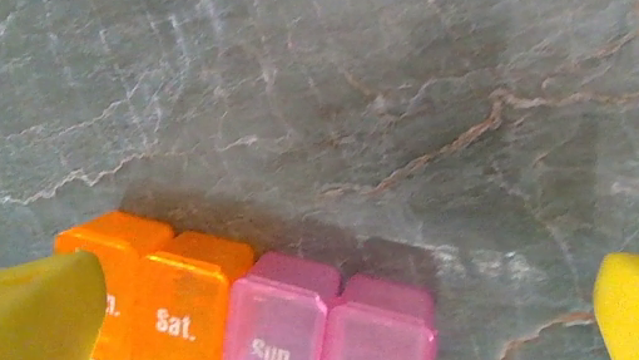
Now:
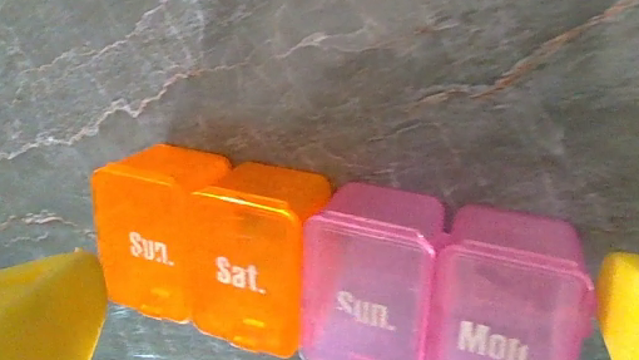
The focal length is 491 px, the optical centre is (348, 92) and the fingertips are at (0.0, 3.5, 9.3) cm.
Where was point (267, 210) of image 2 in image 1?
[204, 273]
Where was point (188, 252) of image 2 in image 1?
[133, 304]
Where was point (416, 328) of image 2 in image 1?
out of view
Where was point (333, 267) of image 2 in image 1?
[251, 320]
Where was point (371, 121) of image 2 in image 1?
[286, 205]
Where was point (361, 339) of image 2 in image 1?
out of view
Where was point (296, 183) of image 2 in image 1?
[227, 252]
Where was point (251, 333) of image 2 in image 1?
out of view
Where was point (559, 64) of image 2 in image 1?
[421, 176]
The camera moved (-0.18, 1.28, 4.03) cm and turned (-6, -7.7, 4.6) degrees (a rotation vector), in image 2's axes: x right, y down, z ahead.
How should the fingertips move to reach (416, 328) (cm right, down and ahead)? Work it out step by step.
Same point in image 1: out of view, so can't triangulate
Depth by eye ≈ 10.1 cm
Right of the camera = (x − centre x) × depth / focal length = (416 − 348) × 10.1 / 491 = 1.4 cm
Down from the camera = (y − centre y) × depth / focal length = (328 − 92) × 10.1 / 491 = 4.9 cm
Offset = (right, down, depth) − fingertips = (1.4, 4.9, 10.1) − (0.0, 3.5, 9.3) = (1.4, 1.4, 0.8) cm
Between the fingers? maybe
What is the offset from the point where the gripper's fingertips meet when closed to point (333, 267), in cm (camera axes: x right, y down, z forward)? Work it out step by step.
Same point in image 1: (251, 320)
Lens distortion: small
With the camera's turn undone = (251, 320) rotated by (6, 7.7, -4.6) degrees = (336, 261)
Parallax in y = 261 − 267 = -6 px, too small to triangulate
Depth by eye ≈ 10.4 cm
Right of the camera = (x − centre x) × depth / focal length = (333 − 348) × 10.4 / 491 = -0.3 cm
Down from the camera = (y − centre y) × depth / focal length = (267 − 92) × 10.4 / 491 = 3.7 cm
Offset = (right, down, depth) − fingertips = (-0.3, 3.7, 10.4) − (0.0, 3.5, 9.3) = (-0.3, 0.2, 1.1) cm
Between the fingers? maybe
